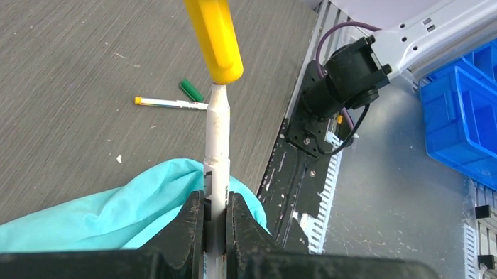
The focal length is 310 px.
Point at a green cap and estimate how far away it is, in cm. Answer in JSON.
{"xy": [193, 94], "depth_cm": 45.0}
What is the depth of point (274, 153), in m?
0.487
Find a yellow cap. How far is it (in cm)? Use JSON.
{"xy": [207, 8], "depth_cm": 8.0}
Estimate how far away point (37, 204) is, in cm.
32.8
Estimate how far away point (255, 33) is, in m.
0.560
